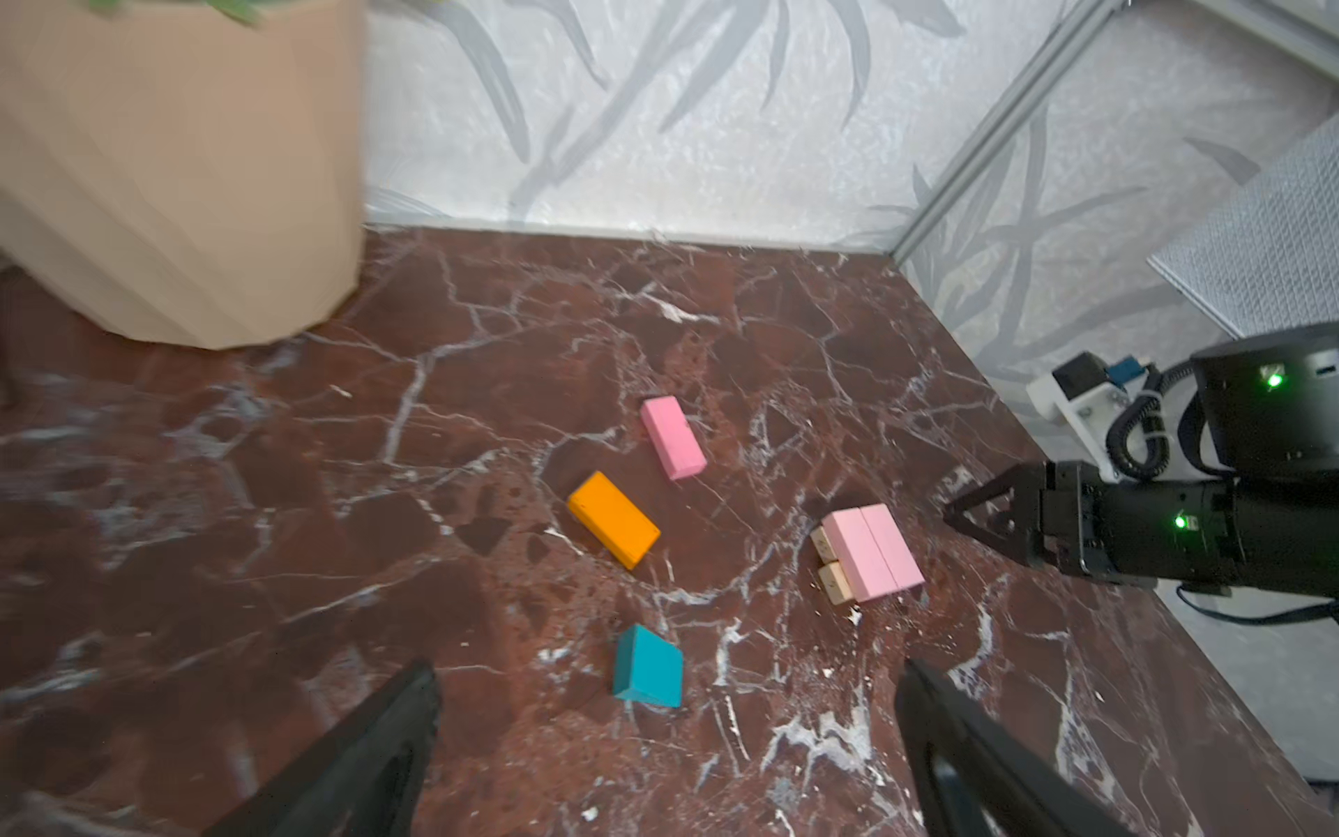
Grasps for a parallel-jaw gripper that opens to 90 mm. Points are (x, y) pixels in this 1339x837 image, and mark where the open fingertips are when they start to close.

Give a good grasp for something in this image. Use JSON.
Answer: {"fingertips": [[645, 395], [695, 491]]}

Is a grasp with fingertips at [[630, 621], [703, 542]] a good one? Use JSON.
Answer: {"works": false, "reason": "misses"}

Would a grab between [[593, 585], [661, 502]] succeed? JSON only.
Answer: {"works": true}

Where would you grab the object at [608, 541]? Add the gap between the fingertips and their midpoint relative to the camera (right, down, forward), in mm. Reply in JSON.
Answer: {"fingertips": [[586, 550], [635, 497]], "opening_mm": 51, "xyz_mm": [-38, 67, 316]}

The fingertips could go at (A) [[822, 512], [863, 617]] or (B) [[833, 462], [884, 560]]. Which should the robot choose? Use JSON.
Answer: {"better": "A", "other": "finger_hits_object"}

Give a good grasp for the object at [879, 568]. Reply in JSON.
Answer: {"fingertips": [[832, 506], [889, 615]]}

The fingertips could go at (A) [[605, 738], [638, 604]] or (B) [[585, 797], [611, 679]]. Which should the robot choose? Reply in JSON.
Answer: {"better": "A", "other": "finger_hits_object"}

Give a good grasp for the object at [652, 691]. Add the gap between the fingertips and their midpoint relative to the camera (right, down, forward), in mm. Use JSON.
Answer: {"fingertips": [[646, 727], [655, 623]], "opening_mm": 51, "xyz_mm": [-9, 138, 270]}

